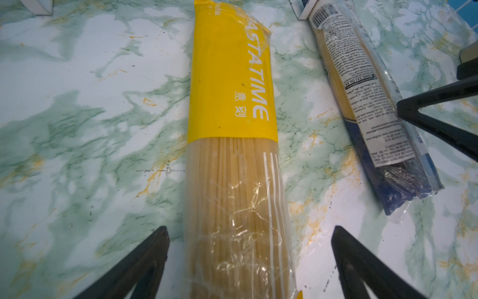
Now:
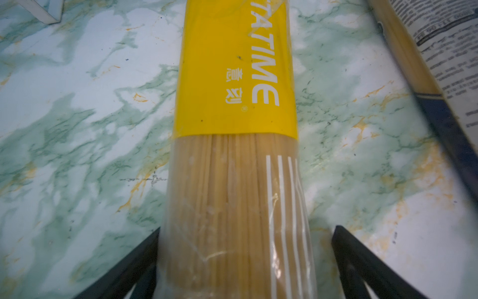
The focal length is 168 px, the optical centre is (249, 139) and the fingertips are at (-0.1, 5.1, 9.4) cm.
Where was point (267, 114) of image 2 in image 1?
[262, 126]
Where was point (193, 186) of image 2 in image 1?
[217, 171]
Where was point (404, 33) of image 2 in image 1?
[339, 79]
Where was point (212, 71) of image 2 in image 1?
[224, 92]
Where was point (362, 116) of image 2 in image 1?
[314, 130]
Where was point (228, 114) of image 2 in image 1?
[238, 124]
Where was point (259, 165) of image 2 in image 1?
[259, 158]
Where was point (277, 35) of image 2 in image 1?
[265, 70]
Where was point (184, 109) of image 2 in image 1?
[204, 118]
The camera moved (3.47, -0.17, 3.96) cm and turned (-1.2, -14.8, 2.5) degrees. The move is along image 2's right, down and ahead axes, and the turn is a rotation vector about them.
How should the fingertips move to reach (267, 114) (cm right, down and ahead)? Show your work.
Same point in image 1: (262, 126)
Lens distortion: small
Corrected for the turn = (262, 126) rotated by (1.2, 14.8, -2.5) degrees = (307, 120)
Disparity in x = 307 - 267 = 40 px
Pixels from centre = 307 - 249 = 58 px
Depth = (focal length * move right - pixels from centre * move ahead) / disparity = (168 * 3.47 - 58 * 3.96) / 40 = (582.96 - 229.68) / 40 = 353.28 / 40 = 8.8 cm
Right of the camera = (x - centre x) * depth / focal length = (267 - 249) * 8.8 / 168 = 0.9 cm
Down from the camera = (y - centre y) * depth / focal length = (114 - 139) * 8.8 / 168 = -1.3 cm
From the fingertips = (right, down, depth) - fingertips = (0.9, -1.3, 8.8) - (-0.1, 5.1, 9.4) = (1.0, -6.4, -0.6) cm
If I closed now, would that point be between the fingertips? no
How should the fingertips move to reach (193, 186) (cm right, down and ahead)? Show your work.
Same point in image 1: (217, 171)
Lens distortion: small
Corrected for the turn = (217, 171) rotated by (1.2, 14.8, -2.5) degrees = (262, 167)
Disparity in x = 262 - 193 = 69 px
Pixels from centre = 262 - 249 = 13 px
Depth = (focal length * move right - pixels from centre * move ahead) / disparity = (168 * 3.47 - 13 * 3.96) / 69 = (582.96 - 51.48) / 69 = 531.48 / 69 = 7.7 cm
Right of the camera ≈ -2.6 cm
Down from the camera ≈ 2.0 cm
From the fingertips = (right, down, depth) - fingertips = (-2.6, 2.0, 7.7) - (-0.1, 5.1, 9.4) = (-2.5, -3.1, -1.7) cm
If I closed now, would that point be between the fingertips? no
